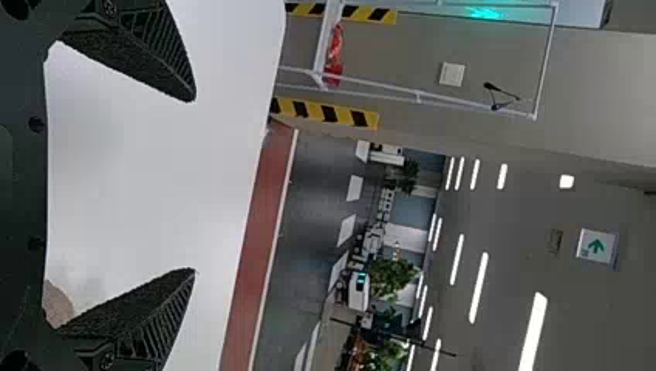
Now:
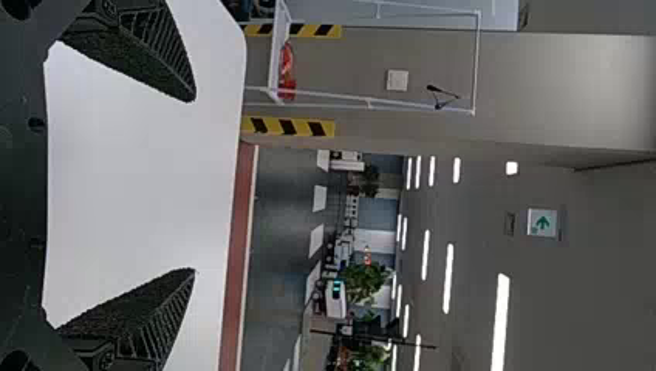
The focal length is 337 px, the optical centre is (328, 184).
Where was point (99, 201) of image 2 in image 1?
[68, 193]
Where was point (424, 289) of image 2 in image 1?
[451, 295]
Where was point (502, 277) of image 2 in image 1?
[538, 297]
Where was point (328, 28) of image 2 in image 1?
[383, 13]
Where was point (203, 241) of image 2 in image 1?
[211, 239]
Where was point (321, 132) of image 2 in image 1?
[363, 122]
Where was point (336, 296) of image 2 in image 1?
[360, 288]
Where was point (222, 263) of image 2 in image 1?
[232, 263]
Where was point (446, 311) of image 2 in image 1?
[472, 321]
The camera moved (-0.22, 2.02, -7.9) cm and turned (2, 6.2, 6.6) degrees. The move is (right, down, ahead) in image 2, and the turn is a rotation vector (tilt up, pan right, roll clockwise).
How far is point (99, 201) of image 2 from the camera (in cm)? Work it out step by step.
In image 1: (68, 193)
Lens distortion: small
Corrected for the turn = (68, 193) rotated by (-2, -6.2, -6.6) degrees = (7, 241)
Parallax in x = 7 - 99 = -92 px
Pixels from centre = 7 - 328 = -321 px
Depth = (focal length * move right - pixels from centre * move ahead) / parallax = (337 * (-0.22) - (-321) * (-7.9)) / (-92) = (-74.14 - 2535.9) / (-92) = -2610.04 / (-92) = 28.4 cm
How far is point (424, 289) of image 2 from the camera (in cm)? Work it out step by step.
In image 1: (451, 295)
Lens distortion: small
Corrected for the turn = (451, 295) rotated by (-2, -6.2, -6.6) degrees = (424, 292)
Parallax in y = 292 - 289 = 3 px, too small to triangulate
Depth ~ 829.1 cm
